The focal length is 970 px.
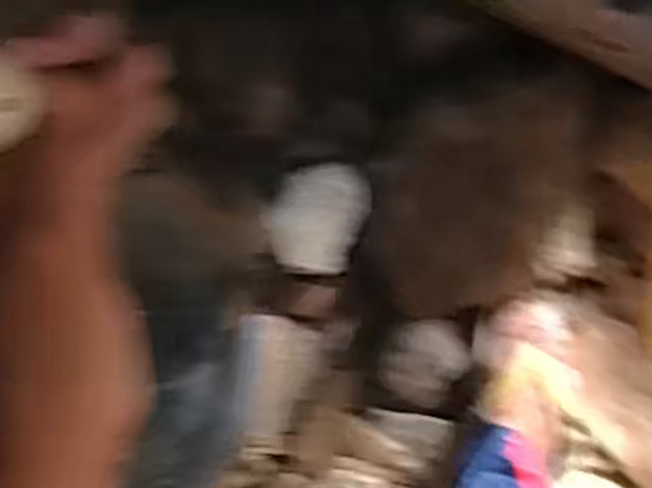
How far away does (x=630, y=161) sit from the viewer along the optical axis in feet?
3.06

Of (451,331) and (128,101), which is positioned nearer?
(128,101)

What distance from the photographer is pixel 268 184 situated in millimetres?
944

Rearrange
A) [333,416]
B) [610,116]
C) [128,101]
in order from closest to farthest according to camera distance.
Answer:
[128,101] → [610,116] → [333,416]

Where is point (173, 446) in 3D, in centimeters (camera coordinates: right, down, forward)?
(-14.9, 19.9, 95.4)

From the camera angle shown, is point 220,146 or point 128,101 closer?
point 128,101

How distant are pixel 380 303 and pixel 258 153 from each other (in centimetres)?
19.4

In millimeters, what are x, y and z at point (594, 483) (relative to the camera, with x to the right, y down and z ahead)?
(288, 256, 1046)

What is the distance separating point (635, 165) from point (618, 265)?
0.12 m

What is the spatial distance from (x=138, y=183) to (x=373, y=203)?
0.24 meters

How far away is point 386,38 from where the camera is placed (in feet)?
3.02

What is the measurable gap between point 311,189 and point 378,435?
275 mm

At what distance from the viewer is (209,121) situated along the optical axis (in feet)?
3.05

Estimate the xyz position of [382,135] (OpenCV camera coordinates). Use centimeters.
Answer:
(5.6, -10.8, 95.9)

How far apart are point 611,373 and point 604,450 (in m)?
0.10

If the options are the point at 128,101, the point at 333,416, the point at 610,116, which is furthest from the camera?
the point at 333,416

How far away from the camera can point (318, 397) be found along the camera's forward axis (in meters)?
1.00

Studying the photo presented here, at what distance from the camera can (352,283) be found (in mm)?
1000

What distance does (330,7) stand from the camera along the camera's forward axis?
0.91 meters

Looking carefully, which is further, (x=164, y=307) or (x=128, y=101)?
(x=164, y=307)

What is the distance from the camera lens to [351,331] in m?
1.00

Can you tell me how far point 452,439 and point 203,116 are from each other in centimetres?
42.9

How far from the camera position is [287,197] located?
3.068 feet
